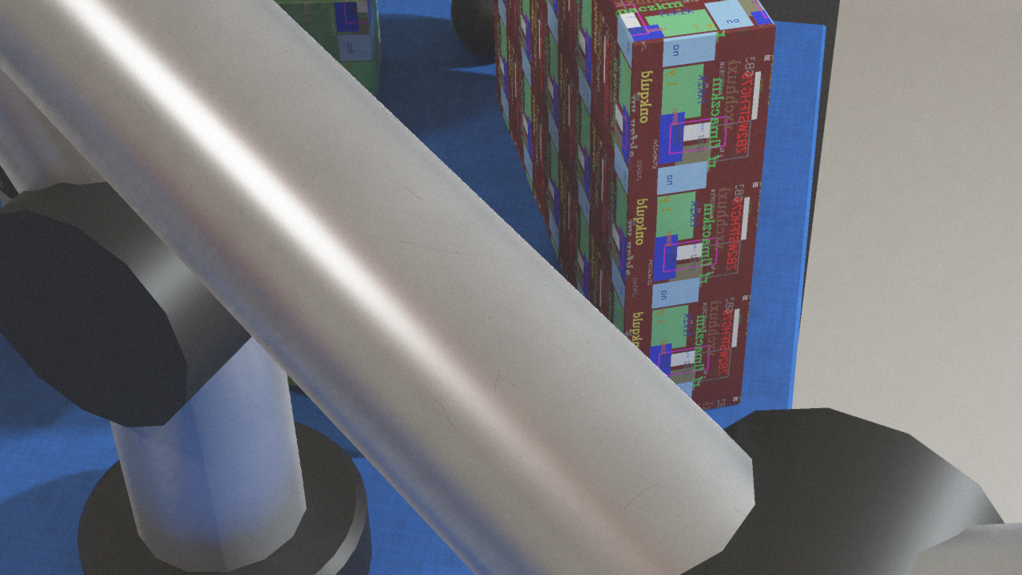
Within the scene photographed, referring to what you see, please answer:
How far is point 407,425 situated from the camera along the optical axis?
0.378 metres

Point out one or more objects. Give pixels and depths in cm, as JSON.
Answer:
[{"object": "box", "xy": [647, 164], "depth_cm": 63.7}]

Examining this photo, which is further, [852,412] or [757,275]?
[852,412]

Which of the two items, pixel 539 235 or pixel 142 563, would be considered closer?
pixel 142 563

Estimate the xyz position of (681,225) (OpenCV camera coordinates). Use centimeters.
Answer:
(7.0, -2.5, 66.0)

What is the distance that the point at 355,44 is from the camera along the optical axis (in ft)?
2.949

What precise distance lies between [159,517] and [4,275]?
0.122m

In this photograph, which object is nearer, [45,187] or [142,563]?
[45,187]

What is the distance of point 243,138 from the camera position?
0.399 metres

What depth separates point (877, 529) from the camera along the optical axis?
1.159 ft

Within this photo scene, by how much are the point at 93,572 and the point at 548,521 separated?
0.318m

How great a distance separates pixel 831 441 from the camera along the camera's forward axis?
37.3 cm

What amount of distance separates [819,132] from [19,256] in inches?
32.71

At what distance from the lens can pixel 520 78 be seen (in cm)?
84.6

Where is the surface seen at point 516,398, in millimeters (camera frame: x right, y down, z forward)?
(1, 25, 369)

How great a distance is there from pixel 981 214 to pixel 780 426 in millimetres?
1897

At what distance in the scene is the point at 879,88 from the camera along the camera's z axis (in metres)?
2.434

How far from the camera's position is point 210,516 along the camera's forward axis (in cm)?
60.0
